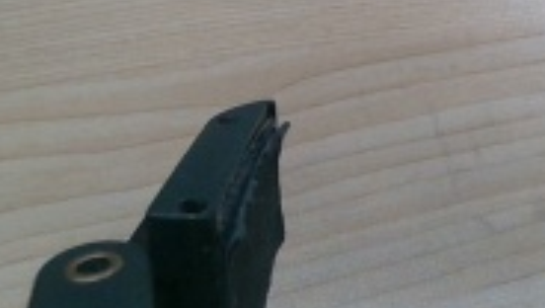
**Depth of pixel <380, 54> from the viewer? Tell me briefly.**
In camera coordinates, pixel <380, 54> has a depth of 19 centimeters.

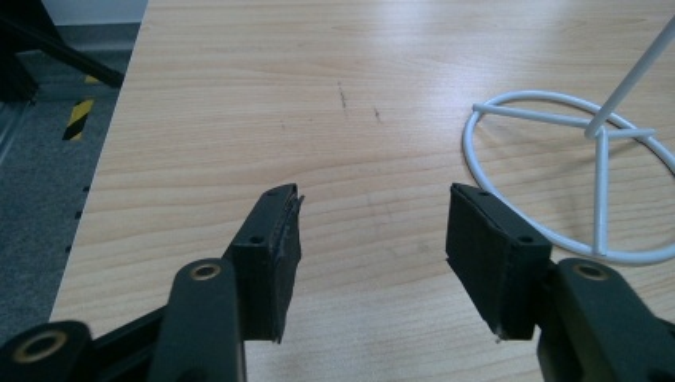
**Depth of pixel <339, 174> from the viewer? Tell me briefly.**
In camera coordinates, pixel <339, 174> has a depth of 20 centimeters.

